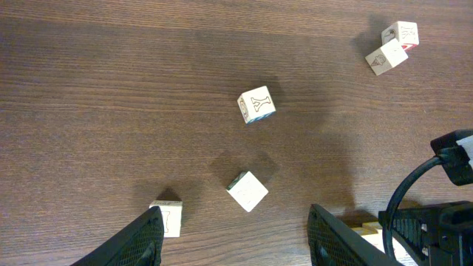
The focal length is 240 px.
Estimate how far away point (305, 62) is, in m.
0.313
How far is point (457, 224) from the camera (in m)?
0.178
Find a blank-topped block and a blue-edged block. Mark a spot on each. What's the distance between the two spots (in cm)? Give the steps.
Blank-topped block: at (247, 190), depth ~ 24.6 cm
Blue-edged block: at (257, 105), depth ~ 26.0 cm
Gap across the image ~ 8.9 cm
Depth gap = 26.0 - 24.6 = 1.4 cm
Total distance = sqrt(gap across the image**2 + depth gap**2) = sqrt(8.9**2 + 1.4**2) = 9.0 cm
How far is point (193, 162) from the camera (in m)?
0.270
